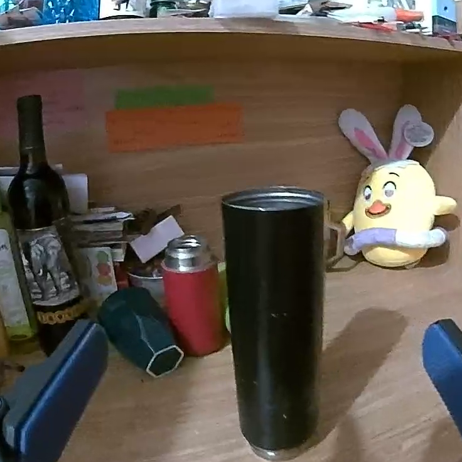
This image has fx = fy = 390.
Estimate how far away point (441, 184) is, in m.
0.613
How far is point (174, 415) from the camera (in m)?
0.312
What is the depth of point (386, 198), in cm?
58.5
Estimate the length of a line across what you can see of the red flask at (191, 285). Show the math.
True size ~ 13.4 cm
Opposite edges: (185, 235), (200, 356)
Size in the image = sqrt((200 - 185)**2 + (356 - 235)**2) = 122 px
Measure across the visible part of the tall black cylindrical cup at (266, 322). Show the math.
True size ~ 5.9 cm
Opposite edges: (229, 322), (322, 322)
Size in the image = 322 - 229 = 93 px
